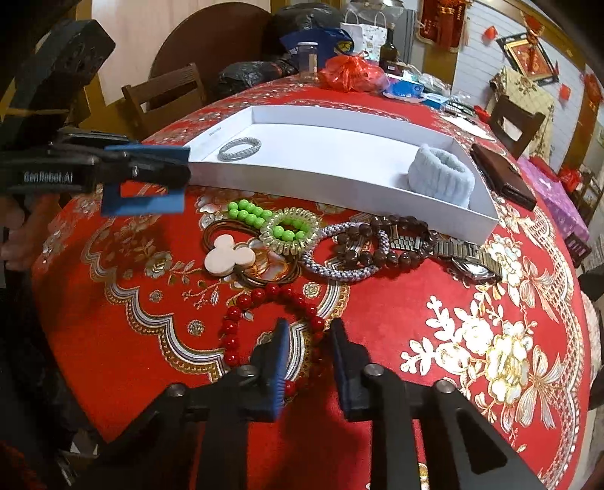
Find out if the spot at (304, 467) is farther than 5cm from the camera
Yes
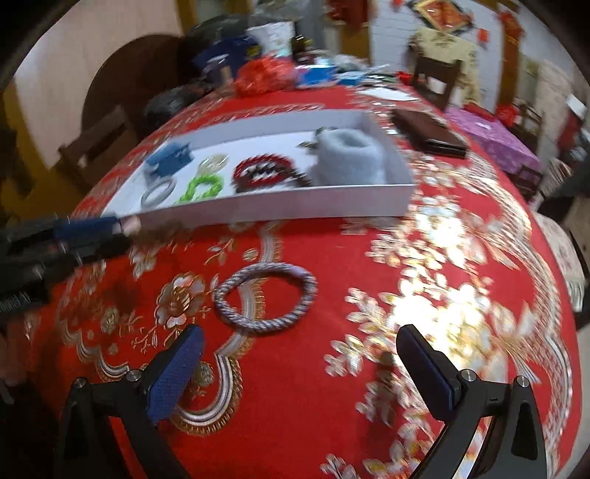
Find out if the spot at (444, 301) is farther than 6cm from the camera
Yes
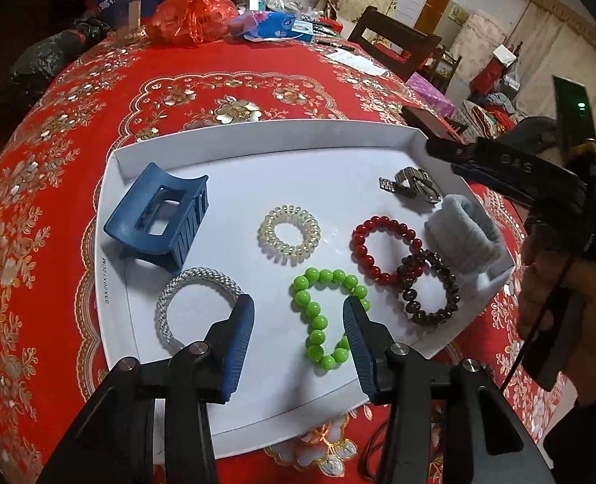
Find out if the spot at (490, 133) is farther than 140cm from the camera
Yes
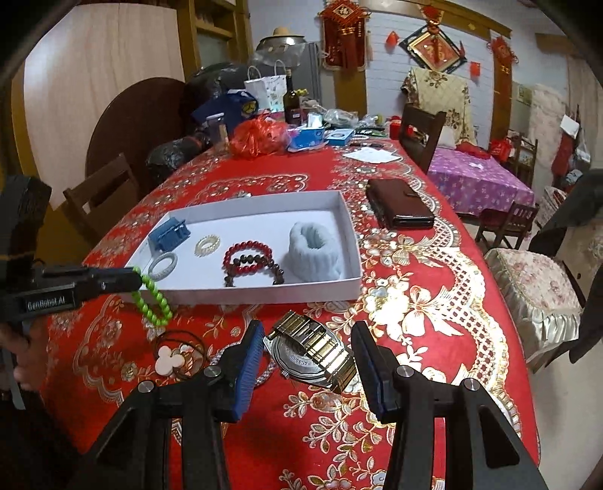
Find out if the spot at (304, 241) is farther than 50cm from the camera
No
